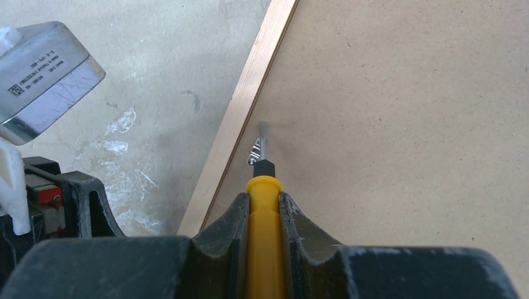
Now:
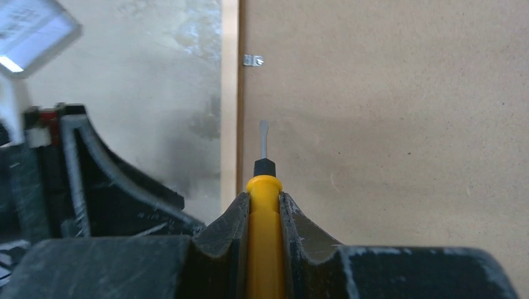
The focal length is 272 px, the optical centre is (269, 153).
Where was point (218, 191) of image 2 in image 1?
out of view
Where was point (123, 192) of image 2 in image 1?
moved
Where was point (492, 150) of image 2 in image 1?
hidden
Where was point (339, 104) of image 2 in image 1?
hidden
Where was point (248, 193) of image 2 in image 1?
on the gripper
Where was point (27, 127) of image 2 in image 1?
moved
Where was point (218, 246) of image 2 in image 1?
on the gripper
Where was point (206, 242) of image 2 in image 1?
on the gripper
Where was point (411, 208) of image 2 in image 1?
out of view
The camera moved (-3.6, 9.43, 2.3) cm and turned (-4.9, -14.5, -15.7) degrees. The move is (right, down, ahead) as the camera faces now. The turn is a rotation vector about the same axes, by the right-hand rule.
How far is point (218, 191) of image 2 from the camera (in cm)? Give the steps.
Match in image 1: out of view, so can't triangulate
Estimated depth: about 25.3 cm
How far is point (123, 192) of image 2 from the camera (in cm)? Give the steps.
Match in image 1: it moved, so can't triangulate
Estimated depth: about 16.0 cm
